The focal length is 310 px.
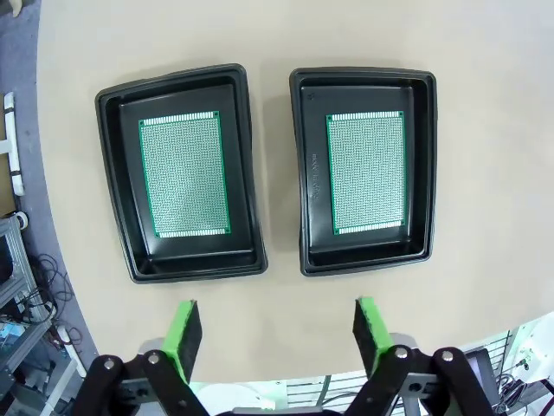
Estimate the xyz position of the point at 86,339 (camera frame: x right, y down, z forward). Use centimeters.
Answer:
(-106.1, 70.3, 139.4)

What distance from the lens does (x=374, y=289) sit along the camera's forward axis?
341mm

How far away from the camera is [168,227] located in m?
0.303

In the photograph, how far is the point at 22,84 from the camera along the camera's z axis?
0.978m

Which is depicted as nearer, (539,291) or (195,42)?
(195,42)

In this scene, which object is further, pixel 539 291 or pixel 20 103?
pixel 20 103

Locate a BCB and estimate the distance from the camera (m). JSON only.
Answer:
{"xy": [183, 176], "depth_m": 0.289}

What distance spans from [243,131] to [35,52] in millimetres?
1414

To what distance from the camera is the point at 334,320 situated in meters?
0.350

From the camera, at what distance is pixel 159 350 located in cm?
10.0

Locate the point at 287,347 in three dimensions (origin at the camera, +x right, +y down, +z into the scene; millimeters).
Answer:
(13, 166, 359)

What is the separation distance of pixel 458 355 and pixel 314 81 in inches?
9.34

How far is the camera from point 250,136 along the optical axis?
25.6 cm

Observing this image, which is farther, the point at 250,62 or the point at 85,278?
the point at 85,278

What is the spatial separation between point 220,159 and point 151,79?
0.099 m

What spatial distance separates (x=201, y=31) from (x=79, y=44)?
0.443ft

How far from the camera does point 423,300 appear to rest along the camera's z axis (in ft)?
1.151

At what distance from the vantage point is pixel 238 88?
243 mm
